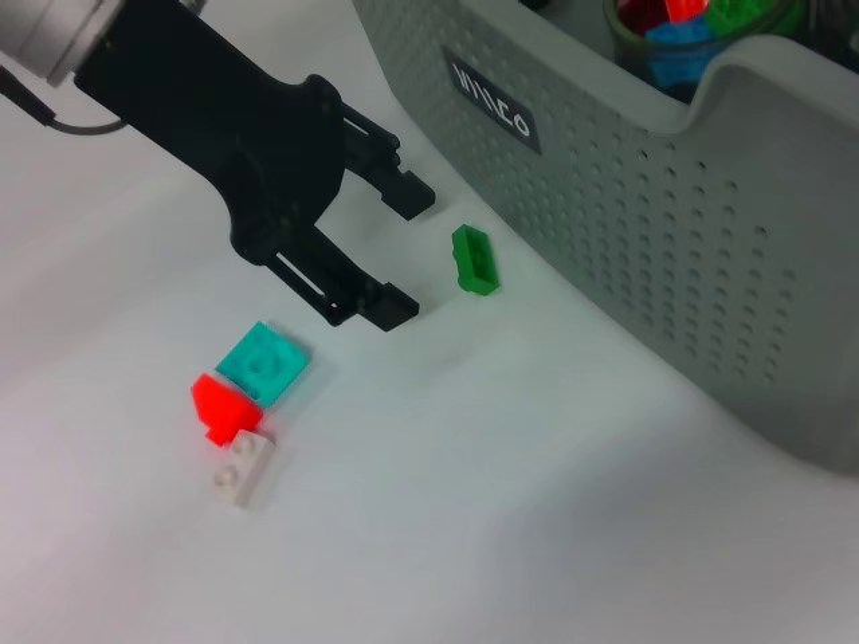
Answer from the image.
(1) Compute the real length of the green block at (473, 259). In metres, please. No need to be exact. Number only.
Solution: 0.03
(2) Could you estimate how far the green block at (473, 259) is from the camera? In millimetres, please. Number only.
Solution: 370
